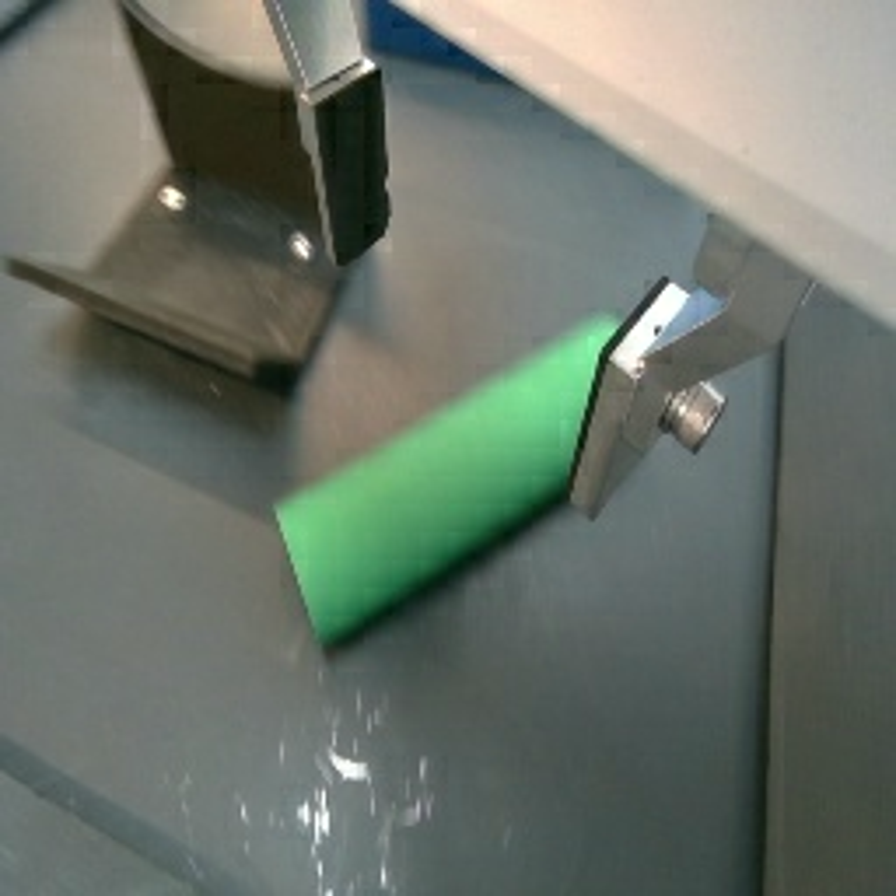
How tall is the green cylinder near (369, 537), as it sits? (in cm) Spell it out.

three centimetres

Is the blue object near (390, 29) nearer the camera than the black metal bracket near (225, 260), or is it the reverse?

the black metal bracket

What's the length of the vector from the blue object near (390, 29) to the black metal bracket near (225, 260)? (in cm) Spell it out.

seventeen centimetres

